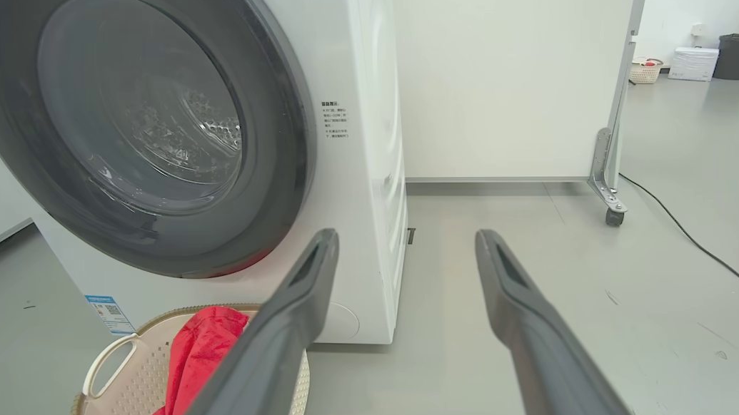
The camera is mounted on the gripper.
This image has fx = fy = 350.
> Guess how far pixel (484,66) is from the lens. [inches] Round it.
38
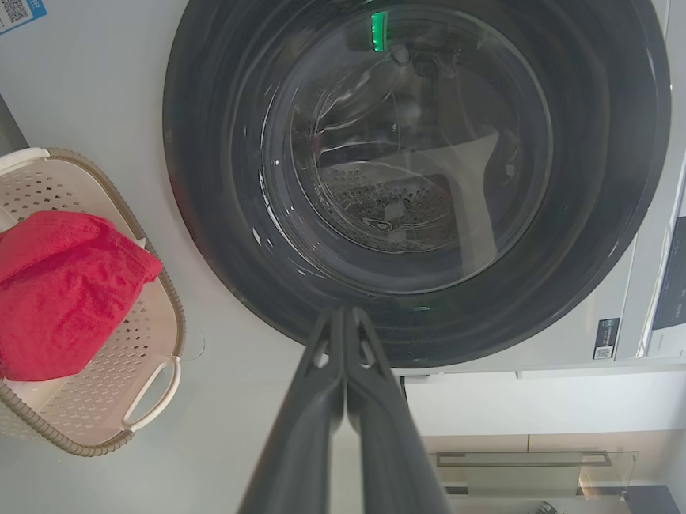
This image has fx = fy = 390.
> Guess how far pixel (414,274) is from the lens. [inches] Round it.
19
